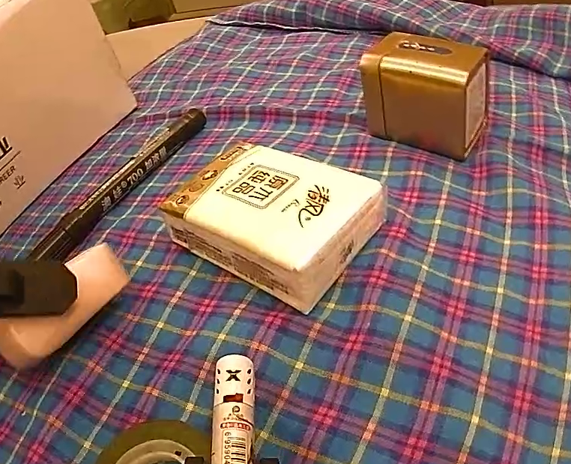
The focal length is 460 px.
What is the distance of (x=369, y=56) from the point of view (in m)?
0.207

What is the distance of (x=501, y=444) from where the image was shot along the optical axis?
115 mm

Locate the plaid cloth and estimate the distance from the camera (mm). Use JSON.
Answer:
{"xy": [566, 369], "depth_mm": 127}

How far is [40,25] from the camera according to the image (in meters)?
0.238

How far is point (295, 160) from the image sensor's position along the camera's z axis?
0.618 ft

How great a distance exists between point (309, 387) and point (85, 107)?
0.242 meters

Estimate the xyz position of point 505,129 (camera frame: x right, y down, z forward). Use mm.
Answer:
(117, -61, 224)

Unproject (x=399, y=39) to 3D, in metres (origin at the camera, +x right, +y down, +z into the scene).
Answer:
(0.059, -0.101, 0.218)

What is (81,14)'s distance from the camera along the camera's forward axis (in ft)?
0.857

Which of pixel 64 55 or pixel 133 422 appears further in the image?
pixel 64 55

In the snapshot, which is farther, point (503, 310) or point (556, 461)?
point (503, 310)

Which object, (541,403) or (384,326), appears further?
(384,326)

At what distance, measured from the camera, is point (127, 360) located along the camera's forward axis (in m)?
0.161

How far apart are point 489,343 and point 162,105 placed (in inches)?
10.65

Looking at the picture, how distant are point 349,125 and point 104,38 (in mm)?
176

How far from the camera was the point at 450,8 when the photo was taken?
346 mm

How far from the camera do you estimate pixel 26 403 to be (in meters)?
0.154
